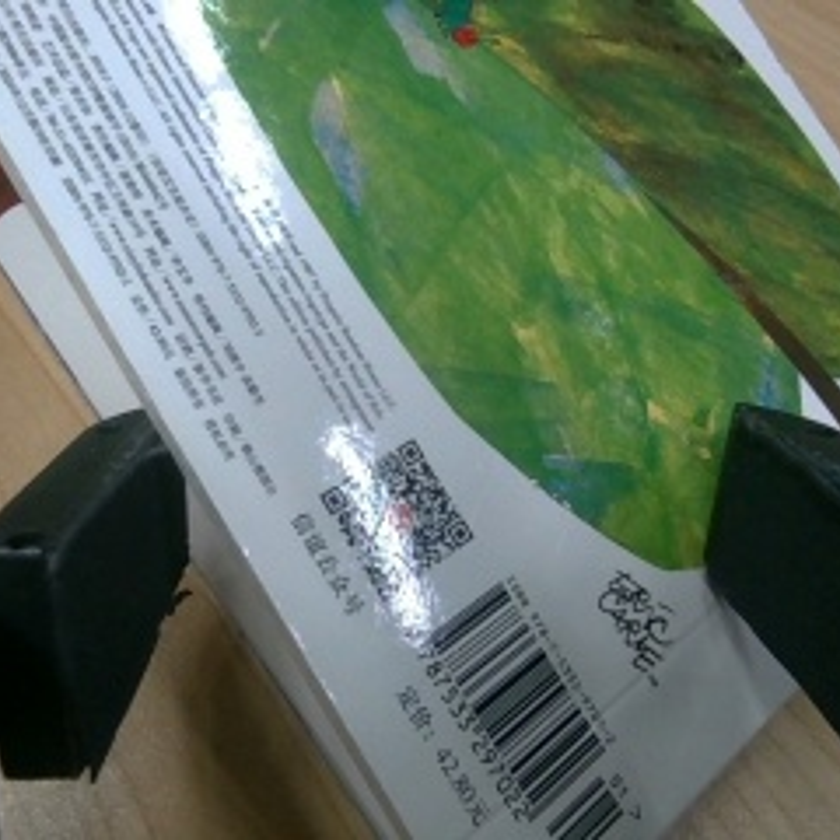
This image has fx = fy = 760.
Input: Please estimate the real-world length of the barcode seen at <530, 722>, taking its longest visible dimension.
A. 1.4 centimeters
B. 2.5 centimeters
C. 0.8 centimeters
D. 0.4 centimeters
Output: B. 2.5 centimeters
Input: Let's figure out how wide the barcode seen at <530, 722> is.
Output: 1.2 centimeters
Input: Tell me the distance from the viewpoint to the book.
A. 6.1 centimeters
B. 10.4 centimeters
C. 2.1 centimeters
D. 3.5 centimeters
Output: B. 10.4 centimeters
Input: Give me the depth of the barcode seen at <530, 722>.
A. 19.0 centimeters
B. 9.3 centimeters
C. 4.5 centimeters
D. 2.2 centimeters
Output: B. 9.3 centimeters
